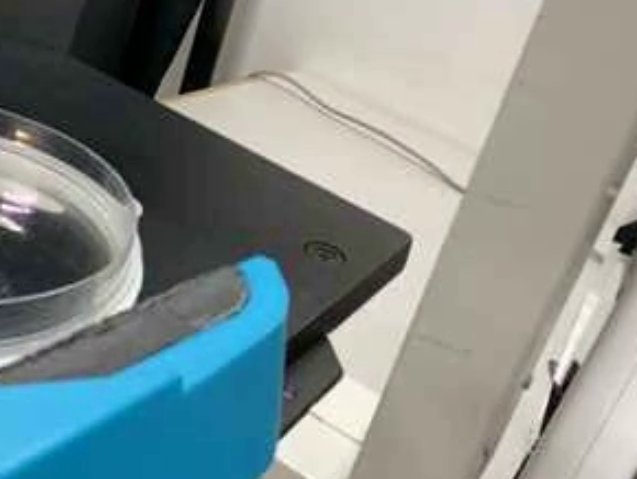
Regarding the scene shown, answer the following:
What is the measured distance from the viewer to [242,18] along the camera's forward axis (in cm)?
106.3

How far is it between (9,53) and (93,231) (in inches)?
5.13

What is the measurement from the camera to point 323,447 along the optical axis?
22.6cm

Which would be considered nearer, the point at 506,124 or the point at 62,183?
the point at 506,124

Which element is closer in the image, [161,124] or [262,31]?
[161,124]

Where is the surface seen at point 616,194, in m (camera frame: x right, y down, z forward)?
(0.055, -0.009, 0.186)

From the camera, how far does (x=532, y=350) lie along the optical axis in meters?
0.189

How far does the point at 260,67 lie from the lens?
1081mm

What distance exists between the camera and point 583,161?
0.168m

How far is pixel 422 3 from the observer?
0.981 metres

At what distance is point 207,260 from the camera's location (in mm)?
260

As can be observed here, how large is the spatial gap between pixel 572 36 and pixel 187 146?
0.582 ft

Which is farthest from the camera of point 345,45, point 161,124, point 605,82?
point 345,45

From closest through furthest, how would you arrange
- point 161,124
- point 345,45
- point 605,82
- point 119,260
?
point 605,82, point 119,260, point 161,124, point 345,45

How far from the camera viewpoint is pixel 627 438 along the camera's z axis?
0.224m

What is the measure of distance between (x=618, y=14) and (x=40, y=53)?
0.244 m

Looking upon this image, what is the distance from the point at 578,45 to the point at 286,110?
2.612 feet

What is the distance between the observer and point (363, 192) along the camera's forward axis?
2.733ft

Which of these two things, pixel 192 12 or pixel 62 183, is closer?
pixel 62 183

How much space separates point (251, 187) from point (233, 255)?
0.144 ft

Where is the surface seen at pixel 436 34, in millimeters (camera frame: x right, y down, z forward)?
(118, -205, 983)

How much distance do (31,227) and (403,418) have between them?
103 mm

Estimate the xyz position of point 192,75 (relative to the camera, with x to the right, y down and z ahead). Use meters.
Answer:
(-0.139, -0.181, 1.076)
